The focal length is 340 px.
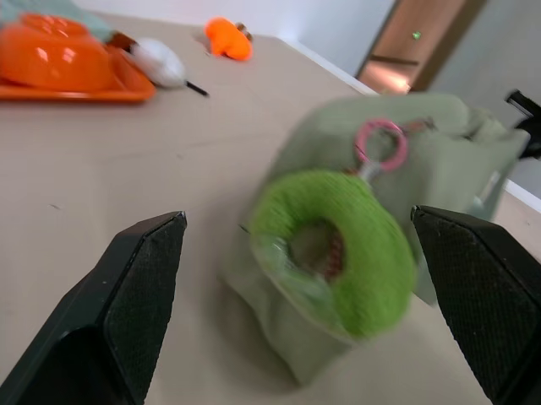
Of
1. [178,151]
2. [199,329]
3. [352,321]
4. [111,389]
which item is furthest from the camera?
[178,151]

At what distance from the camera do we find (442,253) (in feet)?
0.287

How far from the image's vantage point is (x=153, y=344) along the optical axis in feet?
0.245

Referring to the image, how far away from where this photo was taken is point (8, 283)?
0.187 metres

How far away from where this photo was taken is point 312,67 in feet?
2.540

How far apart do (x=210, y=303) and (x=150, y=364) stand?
5.95 inches

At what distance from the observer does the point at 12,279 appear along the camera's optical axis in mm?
189

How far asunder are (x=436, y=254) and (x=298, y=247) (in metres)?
0.075

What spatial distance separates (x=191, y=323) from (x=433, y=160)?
165 mm

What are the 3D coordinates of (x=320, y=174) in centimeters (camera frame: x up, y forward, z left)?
(1.3, 14.7, -2.1)

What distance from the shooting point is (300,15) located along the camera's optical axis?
87.4cm

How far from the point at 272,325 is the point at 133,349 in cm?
13.5

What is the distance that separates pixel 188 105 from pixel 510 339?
1.354 feet

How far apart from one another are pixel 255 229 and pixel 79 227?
145mm

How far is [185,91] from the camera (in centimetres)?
43.9

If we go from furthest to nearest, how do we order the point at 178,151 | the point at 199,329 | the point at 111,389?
the point at 178,151
the point at 199,329
the point at 111,389

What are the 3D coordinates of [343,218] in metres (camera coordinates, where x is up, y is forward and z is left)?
(-0.006, 0.137, -0.029)

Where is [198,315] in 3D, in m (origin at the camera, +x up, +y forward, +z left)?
(-0.072, 0.211, 0.048)

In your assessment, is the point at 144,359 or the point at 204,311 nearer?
the point at 144,359

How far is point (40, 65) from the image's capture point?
302 millimetres

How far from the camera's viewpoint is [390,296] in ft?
0.413

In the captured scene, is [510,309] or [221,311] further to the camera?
[221,311]

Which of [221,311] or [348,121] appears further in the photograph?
[221,311]
